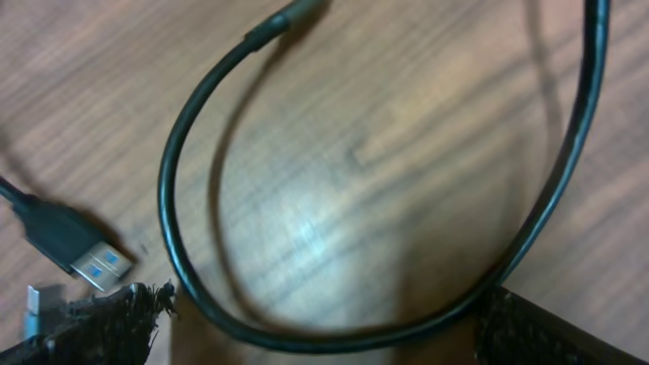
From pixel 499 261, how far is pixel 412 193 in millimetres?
33

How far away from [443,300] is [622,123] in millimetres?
80

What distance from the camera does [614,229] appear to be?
9.7cm

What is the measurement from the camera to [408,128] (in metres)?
0.111

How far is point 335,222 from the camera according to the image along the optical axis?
0.108 meters

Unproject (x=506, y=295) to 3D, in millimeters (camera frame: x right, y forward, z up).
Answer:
(48, 86, -30)

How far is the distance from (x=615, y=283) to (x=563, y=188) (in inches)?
1.21

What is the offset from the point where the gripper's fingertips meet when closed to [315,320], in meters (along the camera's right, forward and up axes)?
(-0.002, 0.007, -0.009)

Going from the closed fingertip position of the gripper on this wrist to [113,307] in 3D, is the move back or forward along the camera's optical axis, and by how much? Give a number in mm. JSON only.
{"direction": "back", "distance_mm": 19}

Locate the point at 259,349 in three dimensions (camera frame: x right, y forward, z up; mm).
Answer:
(-20, 103, -53)

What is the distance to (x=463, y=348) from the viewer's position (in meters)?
0.096

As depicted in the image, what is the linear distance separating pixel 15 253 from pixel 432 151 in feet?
0.502

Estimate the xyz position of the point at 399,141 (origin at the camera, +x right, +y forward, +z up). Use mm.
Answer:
(26, 111, 13)

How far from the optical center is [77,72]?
0.133 meters

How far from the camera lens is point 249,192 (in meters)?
0.113

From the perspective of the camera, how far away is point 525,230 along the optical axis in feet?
0.317

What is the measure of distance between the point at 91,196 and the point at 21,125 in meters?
0.046

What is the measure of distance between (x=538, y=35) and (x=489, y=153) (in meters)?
0.047

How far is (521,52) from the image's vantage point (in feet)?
0.368

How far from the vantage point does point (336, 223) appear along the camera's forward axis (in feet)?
0.352

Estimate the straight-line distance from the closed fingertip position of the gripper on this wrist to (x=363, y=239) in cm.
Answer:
2.3

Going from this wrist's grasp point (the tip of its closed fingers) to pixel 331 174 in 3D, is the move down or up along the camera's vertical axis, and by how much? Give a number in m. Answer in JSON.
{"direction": "up", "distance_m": 0.037}
